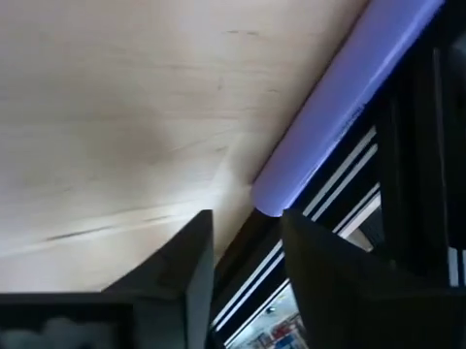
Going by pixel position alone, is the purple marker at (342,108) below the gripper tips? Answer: no
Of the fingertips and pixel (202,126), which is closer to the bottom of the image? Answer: the fingertips
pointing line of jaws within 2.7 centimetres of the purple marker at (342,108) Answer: no
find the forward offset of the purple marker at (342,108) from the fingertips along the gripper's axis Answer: 0.013 metres
